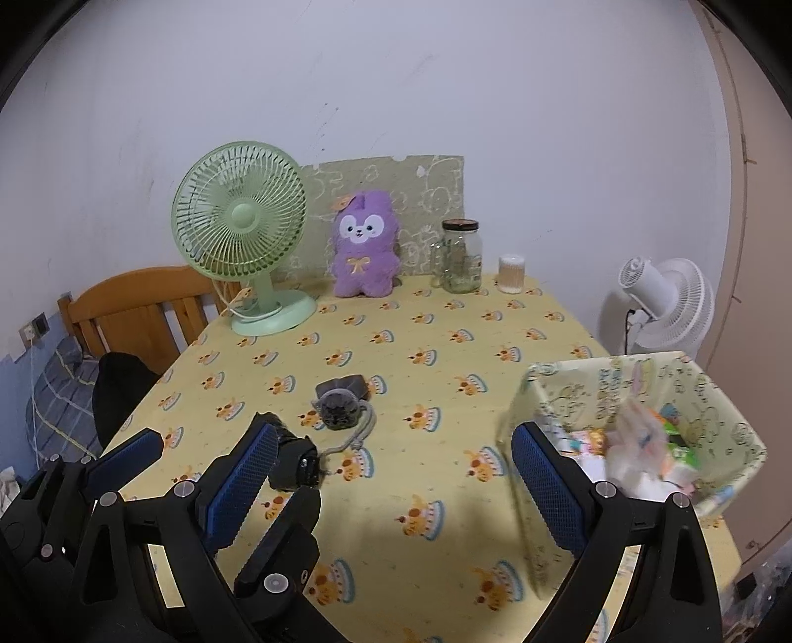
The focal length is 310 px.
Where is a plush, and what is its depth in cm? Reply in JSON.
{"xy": [367, 264], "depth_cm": 57.7}
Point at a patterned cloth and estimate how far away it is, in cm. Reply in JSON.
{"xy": [419, 530], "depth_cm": 20.4}
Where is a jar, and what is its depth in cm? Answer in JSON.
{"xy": [455, 262], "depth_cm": 57.3}
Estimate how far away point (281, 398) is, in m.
0.353
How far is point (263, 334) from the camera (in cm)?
50.0
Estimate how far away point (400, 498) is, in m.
0.231
